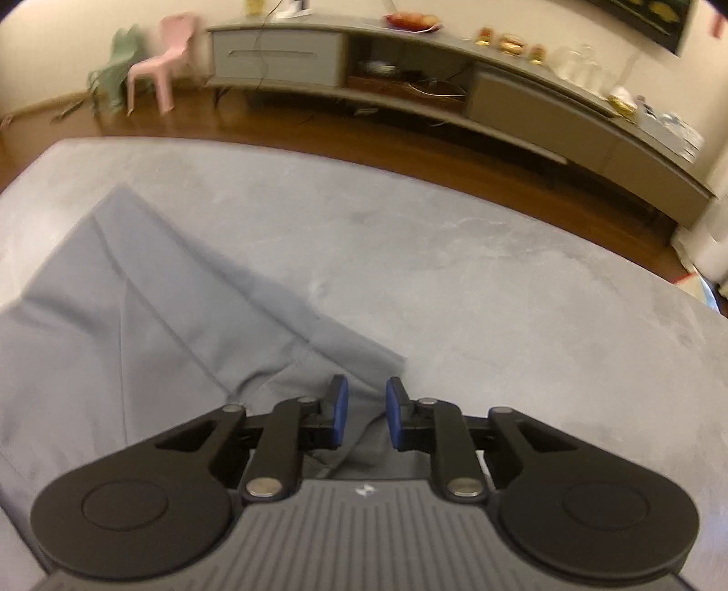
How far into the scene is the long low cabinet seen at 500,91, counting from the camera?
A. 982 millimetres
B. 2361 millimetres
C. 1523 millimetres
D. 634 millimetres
A
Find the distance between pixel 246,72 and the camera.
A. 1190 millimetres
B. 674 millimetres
A
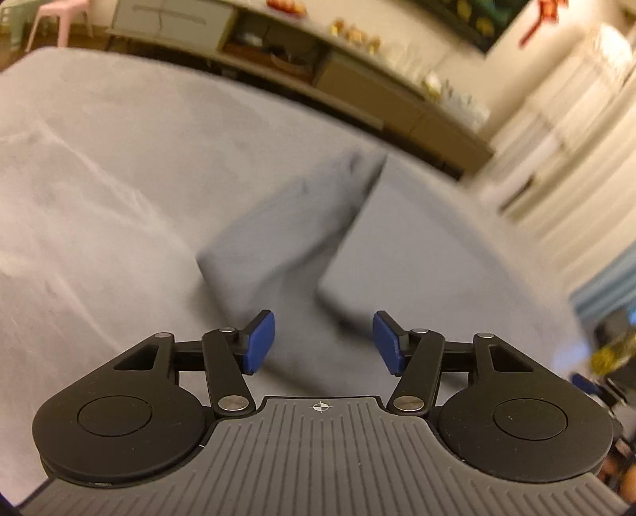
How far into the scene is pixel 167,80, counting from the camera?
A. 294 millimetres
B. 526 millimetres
A
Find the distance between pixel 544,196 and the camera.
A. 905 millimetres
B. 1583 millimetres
B
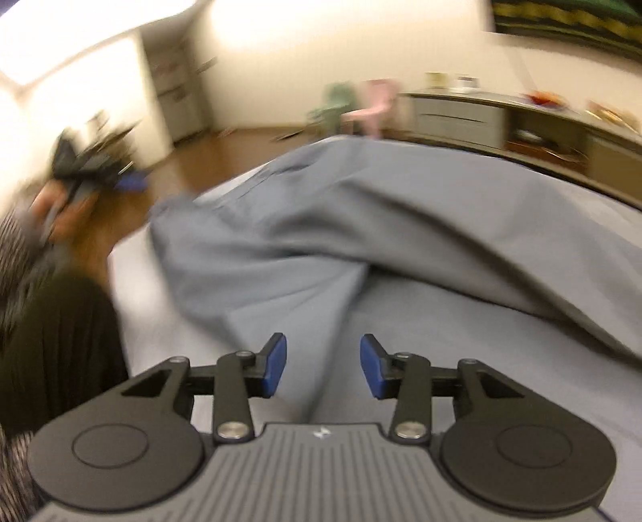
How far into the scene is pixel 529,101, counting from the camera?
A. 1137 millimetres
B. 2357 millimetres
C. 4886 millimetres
A
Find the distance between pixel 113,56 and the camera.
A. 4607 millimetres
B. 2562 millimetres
B
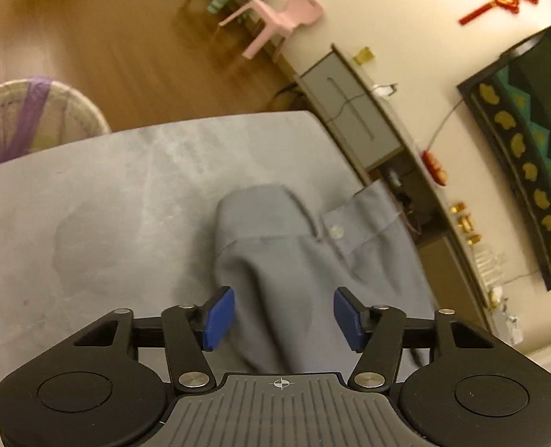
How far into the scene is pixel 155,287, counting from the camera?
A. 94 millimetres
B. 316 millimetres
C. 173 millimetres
C
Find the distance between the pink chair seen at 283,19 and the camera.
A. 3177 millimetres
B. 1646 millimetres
B
